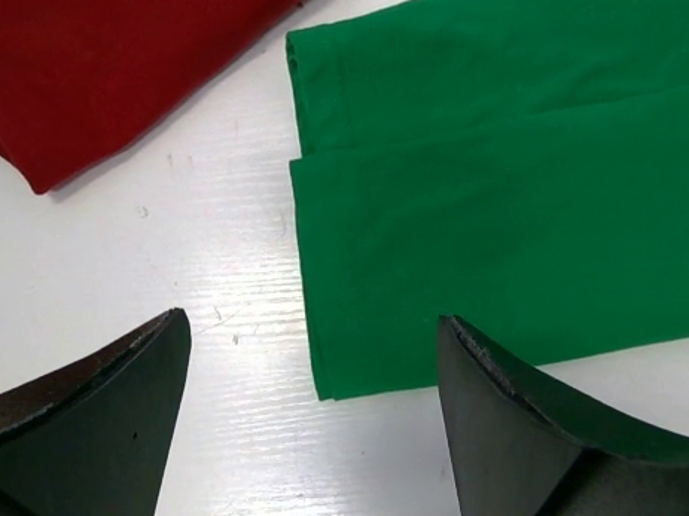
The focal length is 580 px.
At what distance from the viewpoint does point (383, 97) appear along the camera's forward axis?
28.2 centimetres

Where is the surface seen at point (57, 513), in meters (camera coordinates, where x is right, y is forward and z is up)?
(-0.040, 0.080, -0.036)

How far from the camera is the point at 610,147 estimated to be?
0.27 meters

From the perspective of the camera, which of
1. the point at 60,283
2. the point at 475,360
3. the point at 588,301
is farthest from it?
the point at 60,283

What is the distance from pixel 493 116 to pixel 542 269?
77 mm

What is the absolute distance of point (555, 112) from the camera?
27.6 cm

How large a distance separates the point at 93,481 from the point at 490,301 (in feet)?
0.68

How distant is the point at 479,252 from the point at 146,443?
0.19m

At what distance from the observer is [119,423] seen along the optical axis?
103 mm

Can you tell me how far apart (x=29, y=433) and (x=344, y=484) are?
0.22 metres

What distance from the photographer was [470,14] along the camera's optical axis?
28.3 centimetres

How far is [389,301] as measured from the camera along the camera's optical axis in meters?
0.27

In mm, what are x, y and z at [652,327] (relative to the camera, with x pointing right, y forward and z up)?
(139, 264, -32)

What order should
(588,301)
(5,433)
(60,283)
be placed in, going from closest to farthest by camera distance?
(5,433), (588,301), (60,283)

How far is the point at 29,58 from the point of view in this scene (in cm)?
28.3

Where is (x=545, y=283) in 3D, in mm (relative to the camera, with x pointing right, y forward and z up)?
(92, 268, -12)

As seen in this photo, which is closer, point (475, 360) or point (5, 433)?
point (5, 433)

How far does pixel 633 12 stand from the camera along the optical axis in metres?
0.28

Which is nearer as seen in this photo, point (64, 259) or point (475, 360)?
point (475, 360)

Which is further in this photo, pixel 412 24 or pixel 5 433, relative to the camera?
pixel 412 24

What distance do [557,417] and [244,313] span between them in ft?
0.71

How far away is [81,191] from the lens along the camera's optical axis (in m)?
0.30

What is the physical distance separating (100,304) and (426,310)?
162 millimetres
